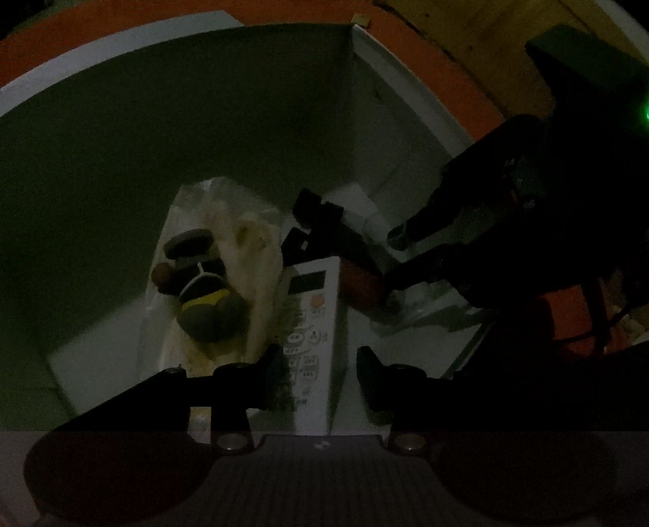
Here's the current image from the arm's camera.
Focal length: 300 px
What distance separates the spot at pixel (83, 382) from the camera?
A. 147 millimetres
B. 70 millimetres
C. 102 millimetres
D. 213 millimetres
A.
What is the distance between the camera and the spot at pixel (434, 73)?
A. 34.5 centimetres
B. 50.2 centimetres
B.
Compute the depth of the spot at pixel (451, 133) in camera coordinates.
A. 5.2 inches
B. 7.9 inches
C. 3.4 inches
B.
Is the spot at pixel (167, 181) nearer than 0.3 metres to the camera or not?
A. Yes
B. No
A.
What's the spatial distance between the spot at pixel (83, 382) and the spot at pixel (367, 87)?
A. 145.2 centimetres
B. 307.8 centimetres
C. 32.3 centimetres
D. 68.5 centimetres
C.
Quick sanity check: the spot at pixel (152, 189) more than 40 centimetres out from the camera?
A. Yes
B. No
B.
